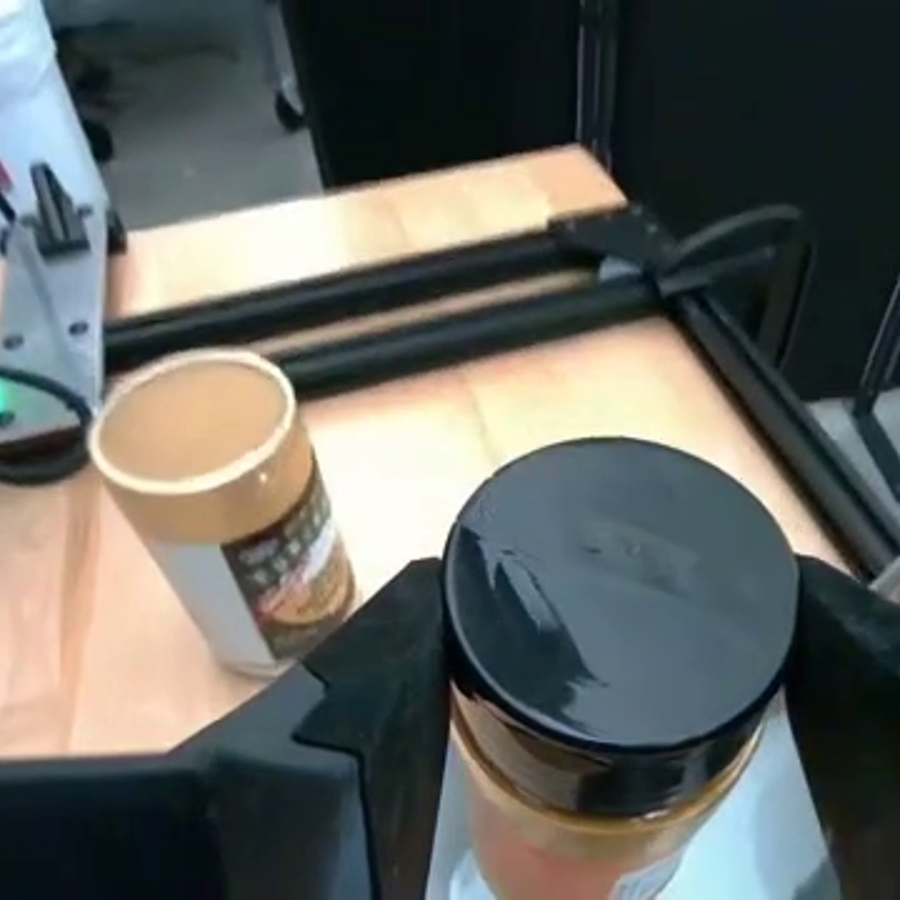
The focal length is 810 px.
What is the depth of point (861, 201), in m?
1.240
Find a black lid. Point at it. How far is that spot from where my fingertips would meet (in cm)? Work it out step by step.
Where the fingertips would meet: pixel (624, 592), depth ~ 10.9 cm
Black lid: pixel (621, 561), depth ~ 9.9 cm
Forward = object depth - fingertip depth = 9.9 - 10.9 = -1.0 cm
Right of the fingertips ~ -0.1 cm
Down from the fingertips ~ -0.5 cm
Straight-line distance = sqrt(forward**2 + right**2 + down**2) = sqrt((-1.0)**2 + (-0.1)**2 + (-0.5)**2) = 1.1 cm
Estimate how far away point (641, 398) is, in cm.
39.8
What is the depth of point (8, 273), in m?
0.425
